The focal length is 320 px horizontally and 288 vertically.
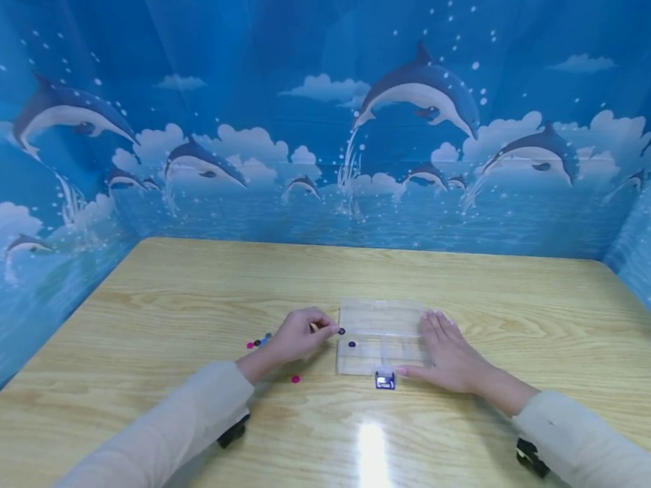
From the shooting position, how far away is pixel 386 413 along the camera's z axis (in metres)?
0.42

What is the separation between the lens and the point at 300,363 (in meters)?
0.47

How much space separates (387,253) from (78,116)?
2.020 feet

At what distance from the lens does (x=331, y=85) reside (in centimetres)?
48.1

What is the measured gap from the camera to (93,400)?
17.33 inches

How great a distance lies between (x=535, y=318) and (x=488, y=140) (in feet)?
1.12

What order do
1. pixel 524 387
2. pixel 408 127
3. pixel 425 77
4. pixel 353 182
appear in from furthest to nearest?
pixel 353 182 > pixel 408 127 > pixel 425 77 > pixel 524 387

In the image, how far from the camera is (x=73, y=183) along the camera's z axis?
51.8cm

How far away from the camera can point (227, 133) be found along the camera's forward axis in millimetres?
538

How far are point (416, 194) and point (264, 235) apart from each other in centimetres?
33.6

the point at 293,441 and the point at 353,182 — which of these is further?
the point at 353,182

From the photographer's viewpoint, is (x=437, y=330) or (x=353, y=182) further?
(x=353, y=182)

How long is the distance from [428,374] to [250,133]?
0.49 m

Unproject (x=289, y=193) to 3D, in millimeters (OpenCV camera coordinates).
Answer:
(-71, -109, 629)

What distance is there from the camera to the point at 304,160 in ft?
1.90

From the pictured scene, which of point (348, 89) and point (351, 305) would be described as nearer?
point (348, 89)

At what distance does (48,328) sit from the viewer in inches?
20.86

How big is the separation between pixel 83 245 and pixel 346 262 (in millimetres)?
487

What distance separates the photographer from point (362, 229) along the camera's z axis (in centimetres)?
66.7

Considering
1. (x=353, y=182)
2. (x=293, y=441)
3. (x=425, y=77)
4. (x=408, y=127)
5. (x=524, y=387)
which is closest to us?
(x=524, y=387)

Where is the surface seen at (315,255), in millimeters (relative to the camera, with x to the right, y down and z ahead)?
(-22, 28, 684)

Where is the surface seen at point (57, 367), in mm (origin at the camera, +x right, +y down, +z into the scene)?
(-396, 203, 480)

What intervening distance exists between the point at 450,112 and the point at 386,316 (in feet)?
1.24
